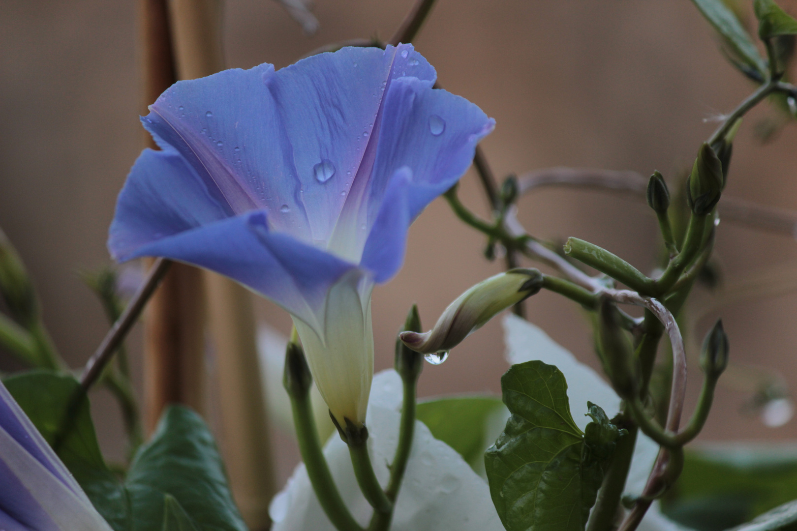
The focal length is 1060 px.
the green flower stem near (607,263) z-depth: 0.178 m
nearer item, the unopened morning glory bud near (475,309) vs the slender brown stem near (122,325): the unopened morning glory bud
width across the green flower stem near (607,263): 0.004 m
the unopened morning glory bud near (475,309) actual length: 0.024 m
